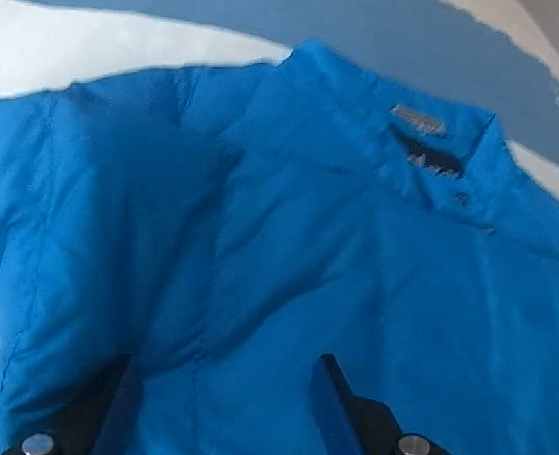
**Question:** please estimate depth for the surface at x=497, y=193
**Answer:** It's about 27.4 centimeters away.

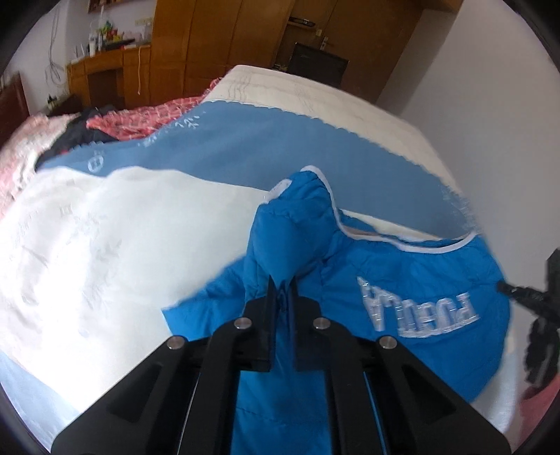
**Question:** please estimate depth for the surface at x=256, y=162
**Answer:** It's about 33.8 centimeters away.

